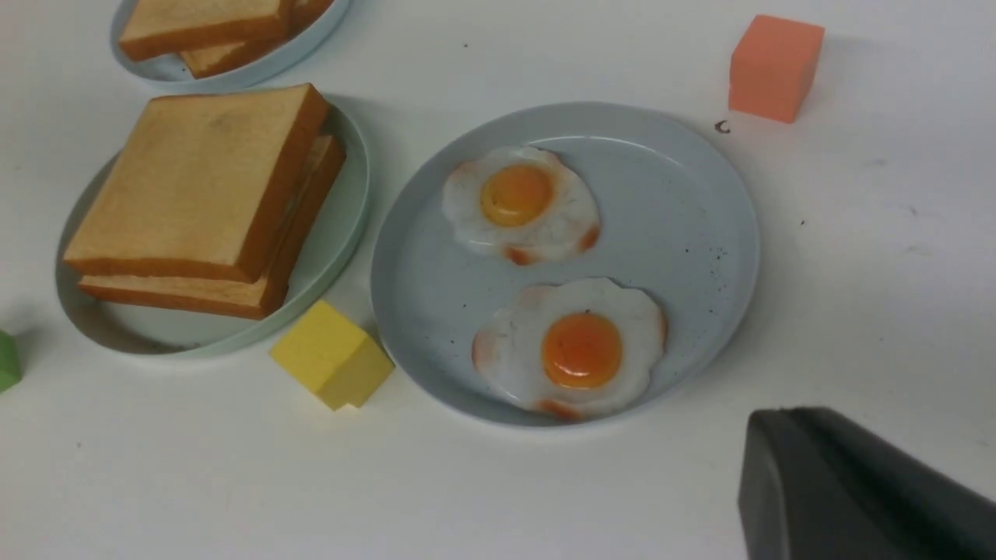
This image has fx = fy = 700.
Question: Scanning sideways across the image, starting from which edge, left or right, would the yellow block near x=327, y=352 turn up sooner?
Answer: left

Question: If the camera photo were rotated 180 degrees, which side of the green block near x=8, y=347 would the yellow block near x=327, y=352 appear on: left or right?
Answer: left

